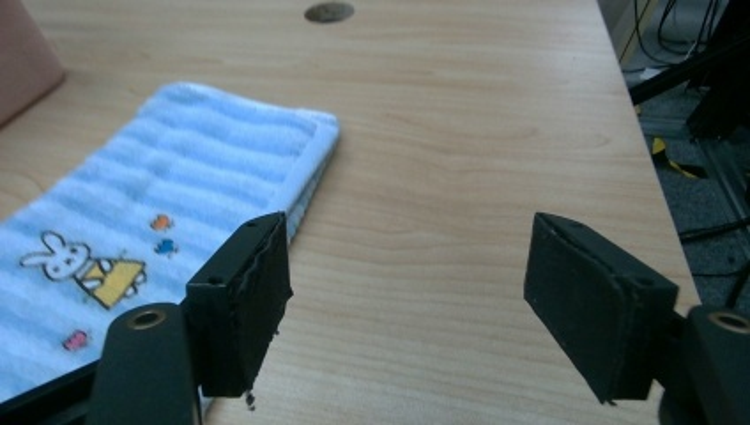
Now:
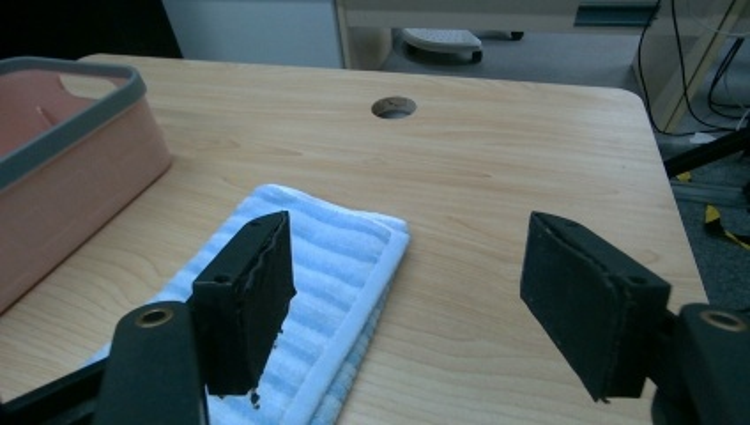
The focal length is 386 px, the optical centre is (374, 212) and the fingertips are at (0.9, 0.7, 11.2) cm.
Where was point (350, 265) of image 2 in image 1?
[269, 161]
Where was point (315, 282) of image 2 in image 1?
[227, 180]
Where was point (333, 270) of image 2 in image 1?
[249, 167]
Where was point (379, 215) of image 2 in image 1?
[305, 110]
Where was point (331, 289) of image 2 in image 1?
[246, 186]
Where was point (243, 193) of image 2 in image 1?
[147, 97]
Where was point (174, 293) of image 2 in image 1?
[50, 201]
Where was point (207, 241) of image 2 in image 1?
[100, 147]
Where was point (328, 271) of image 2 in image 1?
[243, 169]
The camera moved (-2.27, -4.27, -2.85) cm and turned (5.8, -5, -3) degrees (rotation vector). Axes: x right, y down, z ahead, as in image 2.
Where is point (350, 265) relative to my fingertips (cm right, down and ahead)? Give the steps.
Same point in image 1: (269, 161)
Lens distortion: small
Corrected for the turn = (269, 161) rotated by (-5.8, 5, 3) degrees = (307, 197)
Parallax in y = 197 - 265 = -68 px
Pixels from centre = 197 - 212 = -15 px
Depth = (focal length · move down - pixels from centre · move ahead) / parallax = (386 · (-4.27) - (-15) · (-2.85)) / (-68) = (-1648.22 - 42.75) / (-68) = -1690.97 / (-68) = 24.9 cm
Right of the camera = (x - centre x) · depth / focal length = (350 - 374) · 24.9 / 386 = -1.5 cm
Down from the camera = (y - centre y) · depth / focal length = (265 - 212) · 24.9 / 386 = 3.4 cm
From the fingertips = (right, down, depth) - fingertips = (-1.5, 3.4, 24.9) - (0.9, 0.7, 11.2) = (-2.4, 2.7, 13.7) cm
If I closed now, would that point be between the fingertips? no
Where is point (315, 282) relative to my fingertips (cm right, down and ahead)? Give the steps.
Same point in image 1: (227, 180)
Lens distortion: small
Corrected for the turn = (227, 180) rotated by (-5.8, 5, 3) degrees = (266, 213)
Parallax in y = 213 - 282 = -69 px
Pixels from centre = 213 - 212 = 1 px
Depth = (focal length · move down - pixels from centre · move ahead) / parallax = (386 · (-4.27) - 1 · (-2.85)) / (-69) = (-1648.22 - (-2.85)) / (-69) = -1645.37 / (-69) = 23.8 cm
Right of the camera = (x - centre x) · depth / focal length = (315 - 374) · 23.8 / 386 = -3.6 cm
Down from the camera = (y - centre y) · depth / focal length = (282 - 212) · 23.8 / 386 = 4.3 cm
From the fingertips = (right, down, depth) - fingertips = (-3.6, 4.3, 23.8) - (0.9, 0.7, 11.2) = (-4.5, 3.6, 12.6) cm
If I closed now, would that point be between the fingertips? no
